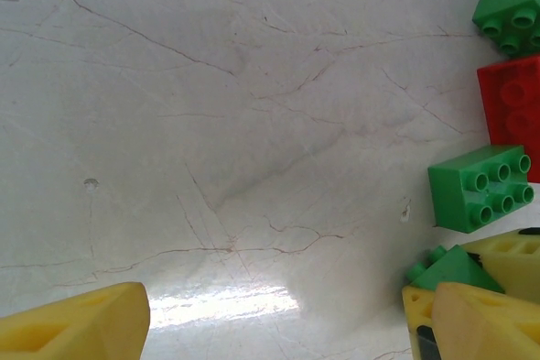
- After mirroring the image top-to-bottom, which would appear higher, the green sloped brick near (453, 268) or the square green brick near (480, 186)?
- The green sloped brick.
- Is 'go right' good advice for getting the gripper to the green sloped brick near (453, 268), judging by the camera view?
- Yes.
